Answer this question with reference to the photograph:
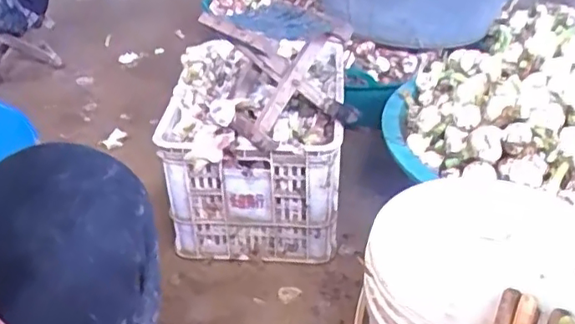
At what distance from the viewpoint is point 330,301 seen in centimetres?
116.5

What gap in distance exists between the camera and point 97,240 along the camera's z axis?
14.56 inches

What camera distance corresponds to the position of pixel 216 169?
1.18 meters

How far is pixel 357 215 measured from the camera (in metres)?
1.47

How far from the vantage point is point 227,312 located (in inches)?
48.38

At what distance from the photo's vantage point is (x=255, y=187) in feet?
3.94

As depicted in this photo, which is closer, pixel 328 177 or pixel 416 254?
pixel 416 254

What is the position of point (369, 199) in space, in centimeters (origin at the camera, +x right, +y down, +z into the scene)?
(20.9, 9.5, 149.4)

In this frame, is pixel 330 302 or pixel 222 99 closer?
pixel 330 302

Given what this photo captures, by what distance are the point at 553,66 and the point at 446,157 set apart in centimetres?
29.3

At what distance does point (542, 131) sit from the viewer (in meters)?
1.07

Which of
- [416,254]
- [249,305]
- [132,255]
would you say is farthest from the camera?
[249,305]

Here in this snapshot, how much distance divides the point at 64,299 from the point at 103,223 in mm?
51

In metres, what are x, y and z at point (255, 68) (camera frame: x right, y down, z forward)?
(-0.071, -0.207, 1.292)

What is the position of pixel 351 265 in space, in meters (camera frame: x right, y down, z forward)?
(0.135, 0.219, 1.239)

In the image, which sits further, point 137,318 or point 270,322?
point 270,322

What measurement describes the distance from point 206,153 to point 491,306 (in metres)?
0.58

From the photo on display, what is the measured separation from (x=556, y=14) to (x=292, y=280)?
105.5 centimetres

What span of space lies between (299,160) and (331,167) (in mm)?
75

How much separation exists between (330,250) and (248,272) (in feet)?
0.61

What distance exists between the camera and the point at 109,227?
1.241 ft

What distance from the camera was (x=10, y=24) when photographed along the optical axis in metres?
2.12

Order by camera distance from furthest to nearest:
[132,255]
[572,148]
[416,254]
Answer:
[572,148], [416,254], [132,255]
